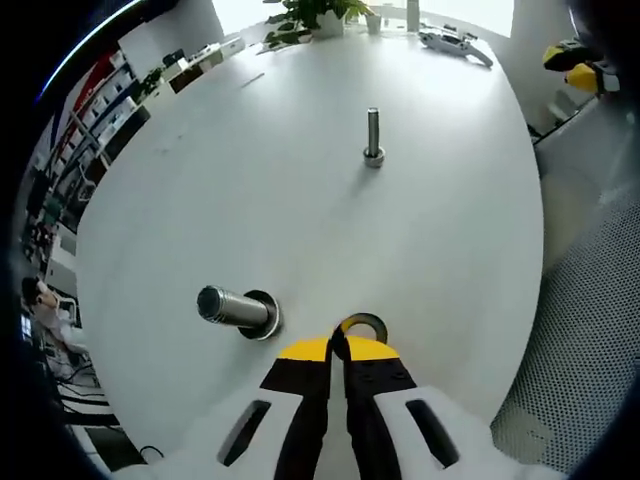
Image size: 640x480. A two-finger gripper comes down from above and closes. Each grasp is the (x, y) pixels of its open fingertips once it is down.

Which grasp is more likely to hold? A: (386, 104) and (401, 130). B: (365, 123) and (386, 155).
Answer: B

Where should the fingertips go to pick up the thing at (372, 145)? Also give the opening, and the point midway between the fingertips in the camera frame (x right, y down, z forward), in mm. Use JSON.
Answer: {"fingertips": [[355, 126], [393, 153]], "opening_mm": 51, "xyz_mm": [34, -92, 166]}

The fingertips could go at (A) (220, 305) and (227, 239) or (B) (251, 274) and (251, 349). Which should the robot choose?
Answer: B

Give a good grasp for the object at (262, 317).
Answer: [[236, 344], [247, 279]]

